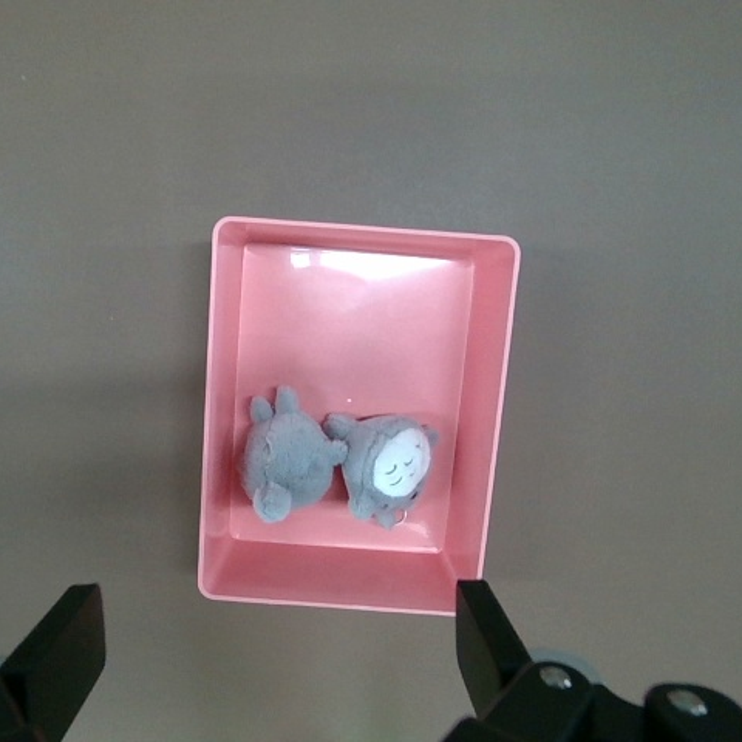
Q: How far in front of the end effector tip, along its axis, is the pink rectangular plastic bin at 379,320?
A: 419 millimeters
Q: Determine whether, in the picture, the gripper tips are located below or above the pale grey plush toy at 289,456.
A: Below
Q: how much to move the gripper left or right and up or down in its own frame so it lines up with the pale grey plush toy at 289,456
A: Left by 12 millimeters; down by 55 millimeters
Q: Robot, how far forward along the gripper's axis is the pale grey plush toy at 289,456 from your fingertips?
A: 358 millimeters
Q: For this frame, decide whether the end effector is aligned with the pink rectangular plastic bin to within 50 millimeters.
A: No
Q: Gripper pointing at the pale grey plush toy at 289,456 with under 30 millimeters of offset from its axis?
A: No
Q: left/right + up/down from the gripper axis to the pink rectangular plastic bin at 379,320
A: Right by 72 millimeters; up by 62 millimeters
